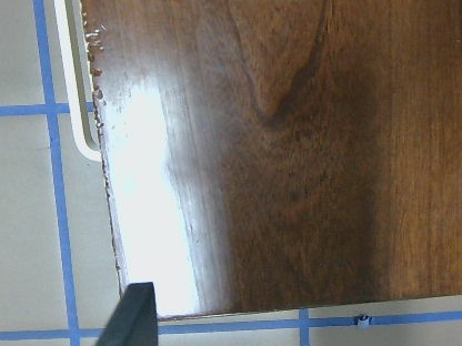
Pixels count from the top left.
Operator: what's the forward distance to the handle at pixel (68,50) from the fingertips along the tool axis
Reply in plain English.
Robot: Close to 19.7 centimeters.
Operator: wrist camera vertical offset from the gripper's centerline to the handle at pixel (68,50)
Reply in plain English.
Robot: Around 7.4 centimeters up, I think.
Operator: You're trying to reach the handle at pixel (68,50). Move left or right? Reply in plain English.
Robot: It's left for the handle at pixel (68,50).
